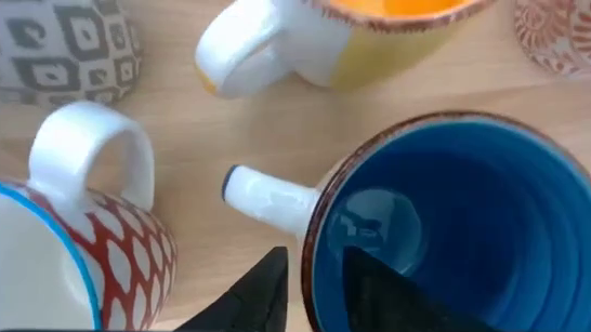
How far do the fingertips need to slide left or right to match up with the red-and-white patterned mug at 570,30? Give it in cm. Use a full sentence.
In the left-right direction, the red-and-white patterned mug at 570,30 is displaced from the claw by 12.5 cm right.
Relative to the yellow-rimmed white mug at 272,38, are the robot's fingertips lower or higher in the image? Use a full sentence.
In the image, the robot's fingertips appear lower than the yellow-rimmed white mug at 272,38.
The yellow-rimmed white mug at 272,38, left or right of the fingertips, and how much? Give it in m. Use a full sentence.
The lateral move that lines the hand up with the yellow-rimmed white mug at 272,38 is 0.013 m left.
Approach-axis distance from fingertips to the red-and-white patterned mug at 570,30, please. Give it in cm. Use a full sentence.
Measured along the approach axis, the fingertips are short of the red-and-white patterned mug at 570,30 by 8.3 cm.
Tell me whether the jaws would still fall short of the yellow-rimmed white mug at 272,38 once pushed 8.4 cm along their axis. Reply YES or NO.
NO
